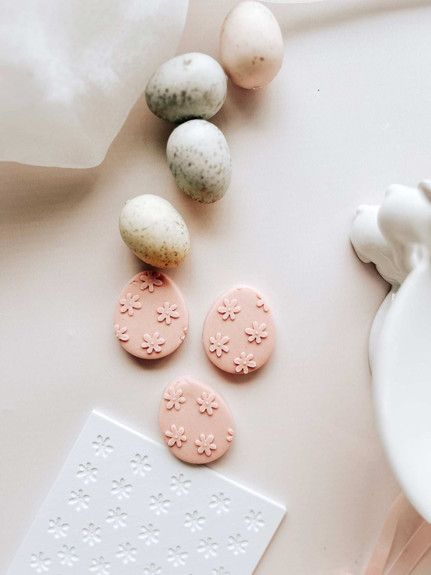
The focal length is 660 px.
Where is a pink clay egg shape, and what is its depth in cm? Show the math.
Position in the image: (195, 420)
Opposite edges: (177, 378), (211, 460)
Size in the image = √((211 − 177)² + (460 − 378)²) = 89 px
Actual size ≈ 3.8 cm
Depth = focal length × actual size / size in the image = 660 × 3.8 / 89 = 28.2 cm
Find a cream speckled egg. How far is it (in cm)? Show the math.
Position in the image: (200, 160)
Opposite edges: (188, 122), (212, 202)
Size in the image = √((212 − 188)² + (202 − 122)²) = 84 px
Actual size ≈ 3.3 cm
Depth = focal length × actual size / size in the image = 660 × 3.3 / 84 = 25.9 cm
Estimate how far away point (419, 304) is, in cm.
21.6
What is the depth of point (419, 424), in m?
0.220
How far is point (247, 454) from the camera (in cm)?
28.1
